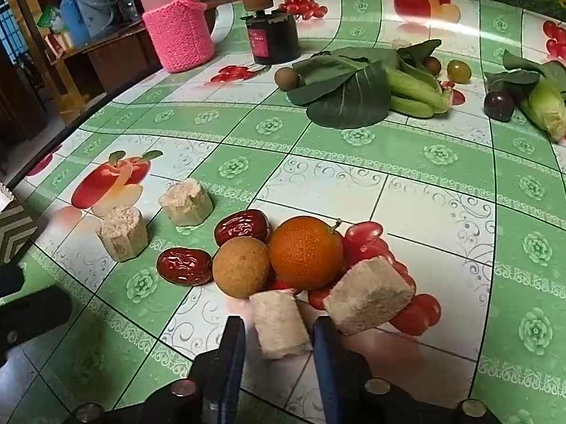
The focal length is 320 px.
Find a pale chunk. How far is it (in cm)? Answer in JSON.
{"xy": [279, 330], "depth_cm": 11.3}
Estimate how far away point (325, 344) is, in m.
0.098
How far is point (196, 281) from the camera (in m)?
0.149
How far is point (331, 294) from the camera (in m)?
0.122
